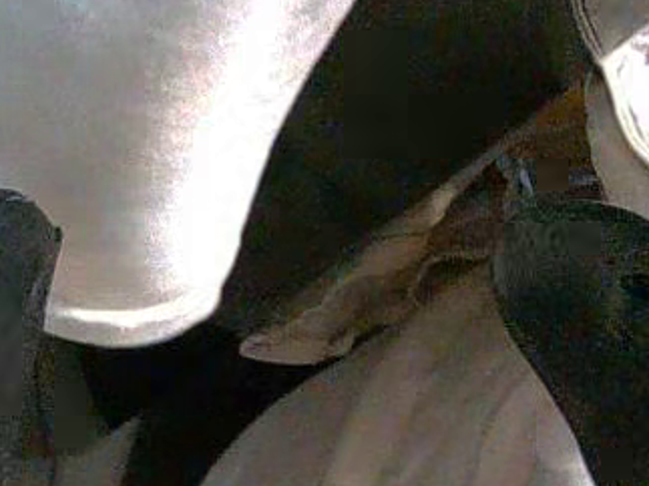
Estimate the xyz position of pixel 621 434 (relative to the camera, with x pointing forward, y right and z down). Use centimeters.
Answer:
(8.7, 2.9, 1.9)

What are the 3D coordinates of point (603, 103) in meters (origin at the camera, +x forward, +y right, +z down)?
(0.201, 0.065, -0.033)

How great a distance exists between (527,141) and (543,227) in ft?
0.467

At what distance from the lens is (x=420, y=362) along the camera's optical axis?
0.289 m

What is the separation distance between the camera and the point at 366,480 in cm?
27.4

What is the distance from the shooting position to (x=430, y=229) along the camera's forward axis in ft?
0.981

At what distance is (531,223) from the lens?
3.98 inches

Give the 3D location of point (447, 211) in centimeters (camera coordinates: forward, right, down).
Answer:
(28.6, 4.1, -1.1)

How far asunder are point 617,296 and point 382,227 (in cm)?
21.4

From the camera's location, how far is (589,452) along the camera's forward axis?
0.094 meters

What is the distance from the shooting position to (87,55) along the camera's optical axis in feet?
0.367

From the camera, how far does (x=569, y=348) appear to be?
9.4cm

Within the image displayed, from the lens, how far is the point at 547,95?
0.213 m

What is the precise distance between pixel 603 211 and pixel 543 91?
0.411 feet

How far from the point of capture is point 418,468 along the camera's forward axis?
0.837ft
